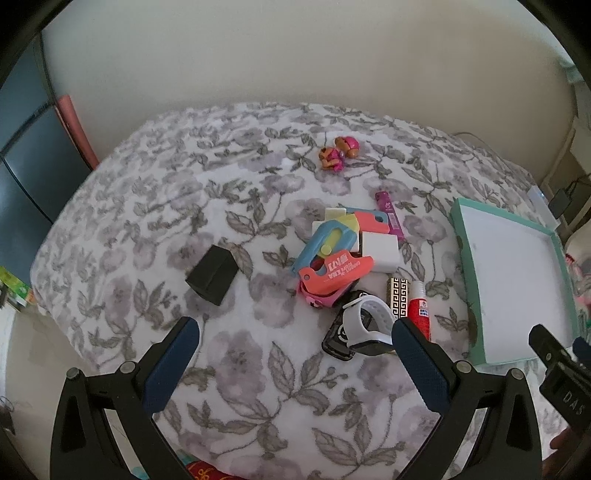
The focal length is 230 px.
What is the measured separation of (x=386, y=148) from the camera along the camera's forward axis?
358 mm

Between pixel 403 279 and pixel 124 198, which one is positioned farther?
pixel 124 198

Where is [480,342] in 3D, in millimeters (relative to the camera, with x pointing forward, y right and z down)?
(166, 196, 94)

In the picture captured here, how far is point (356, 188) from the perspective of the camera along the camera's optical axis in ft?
1.050

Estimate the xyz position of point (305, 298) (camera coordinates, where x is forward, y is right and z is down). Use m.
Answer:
(0.239, 0.011, 0.048)

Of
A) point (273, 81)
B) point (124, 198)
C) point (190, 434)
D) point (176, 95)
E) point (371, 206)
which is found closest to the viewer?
point (190, 434)

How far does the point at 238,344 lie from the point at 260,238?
0.434ft

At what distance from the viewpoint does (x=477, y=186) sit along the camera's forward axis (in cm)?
31.6

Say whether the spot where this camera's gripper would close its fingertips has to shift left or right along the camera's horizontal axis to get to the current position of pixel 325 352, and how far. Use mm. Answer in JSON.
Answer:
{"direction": "right", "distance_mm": 30}

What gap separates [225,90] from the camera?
0.533 metres

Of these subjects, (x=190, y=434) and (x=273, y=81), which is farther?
(x=273, y=81)

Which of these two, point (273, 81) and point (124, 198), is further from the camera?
point (273, 81)

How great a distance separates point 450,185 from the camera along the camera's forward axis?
319mm

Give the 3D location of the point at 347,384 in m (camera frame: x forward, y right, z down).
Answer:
(0.189, 0.051, 0.126)

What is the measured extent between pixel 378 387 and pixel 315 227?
0.183 metres

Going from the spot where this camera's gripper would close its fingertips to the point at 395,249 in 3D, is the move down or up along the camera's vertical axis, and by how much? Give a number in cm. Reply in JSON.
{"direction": "up", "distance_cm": 4.0}

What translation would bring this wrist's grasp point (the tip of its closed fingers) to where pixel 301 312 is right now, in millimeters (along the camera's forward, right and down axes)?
(101, 7, 27)

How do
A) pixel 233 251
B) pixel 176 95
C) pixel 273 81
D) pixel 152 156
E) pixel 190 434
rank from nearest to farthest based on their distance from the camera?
pixel 190 434
pixel 233 251
pixel 152 156
pixel 273 81
pixel 176 95

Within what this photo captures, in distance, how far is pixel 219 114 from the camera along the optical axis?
0.511 metres

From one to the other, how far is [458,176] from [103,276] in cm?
64.2

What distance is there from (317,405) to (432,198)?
325 mm

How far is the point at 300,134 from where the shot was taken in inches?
16.21

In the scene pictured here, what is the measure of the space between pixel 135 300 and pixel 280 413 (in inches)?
9.00

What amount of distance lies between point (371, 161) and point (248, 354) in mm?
345

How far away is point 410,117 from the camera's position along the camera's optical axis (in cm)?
45.2

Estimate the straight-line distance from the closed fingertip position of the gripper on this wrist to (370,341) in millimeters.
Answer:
75

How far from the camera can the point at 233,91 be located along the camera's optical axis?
1.746 ft
